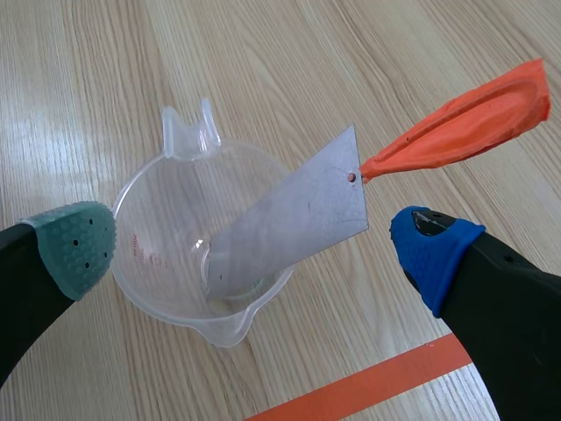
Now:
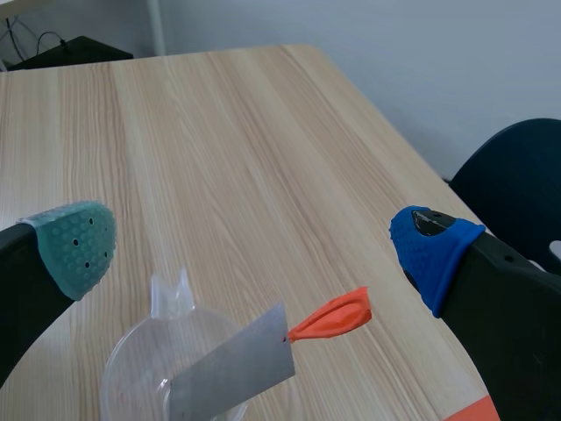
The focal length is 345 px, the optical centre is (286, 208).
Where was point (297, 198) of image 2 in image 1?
[359, 23]
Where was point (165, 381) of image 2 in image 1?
[200, 241]
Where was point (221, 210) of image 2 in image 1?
[258, 43]
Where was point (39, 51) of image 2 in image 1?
out of view
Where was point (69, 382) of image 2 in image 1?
hidden
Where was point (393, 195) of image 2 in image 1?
[494, 13]
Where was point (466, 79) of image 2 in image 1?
out of view
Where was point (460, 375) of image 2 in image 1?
out of view
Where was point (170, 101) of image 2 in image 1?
out of view
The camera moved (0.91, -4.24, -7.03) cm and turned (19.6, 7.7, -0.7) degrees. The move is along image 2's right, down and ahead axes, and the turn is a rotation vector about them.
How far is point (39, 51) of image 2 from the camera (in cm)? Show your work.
Same point in image 1: out of view, so can't triangulate
Depth ≈ 147.8 cm
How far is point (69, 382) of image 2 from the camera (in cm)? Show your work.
Same point in image 1: hidden, so can't triangulate
Depth ≈ 28.0 cm
